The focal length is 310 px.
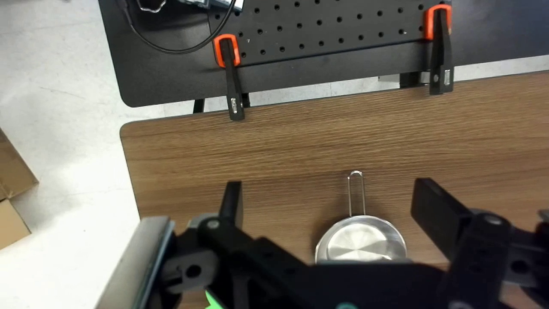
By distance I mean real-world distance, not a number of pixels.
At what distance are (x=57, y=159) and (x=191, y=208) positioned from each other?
1.016m

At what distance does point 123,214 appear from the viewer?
126.6 cm

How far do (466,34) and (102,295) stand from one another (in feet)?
1.571

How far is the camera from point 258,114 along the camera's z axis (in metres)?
0.443

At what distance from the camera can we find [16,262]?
1342 mm

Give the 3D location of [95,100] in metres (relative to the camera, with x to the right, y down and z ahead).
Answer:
(-0.650, -0.201, 1.140)

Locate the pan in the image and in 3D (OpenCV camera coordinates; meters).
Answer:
(358, 242), at (0.127, 0.133, 0.482)

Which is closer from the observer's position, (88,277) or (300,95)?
(300,95)

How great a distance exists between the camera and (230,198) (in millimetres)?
136

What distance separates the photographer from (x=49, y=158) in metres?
1.208

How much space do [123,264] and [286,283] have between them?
0.050m

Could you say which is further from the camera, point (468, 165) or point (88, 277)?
point (88, 277)

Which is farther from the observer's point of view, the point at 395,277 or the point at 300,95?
the point at 300,95

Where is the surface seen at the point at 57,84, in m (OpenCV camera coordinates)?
(-0.782, -0.254, 1.130)

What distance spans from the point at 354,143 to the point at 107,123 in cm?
102.5

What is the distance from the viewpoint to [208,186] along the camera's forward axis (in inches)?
18.66

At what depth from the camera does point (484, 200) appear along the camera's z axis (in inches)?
18.63

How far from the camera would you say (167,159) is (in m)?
0.463
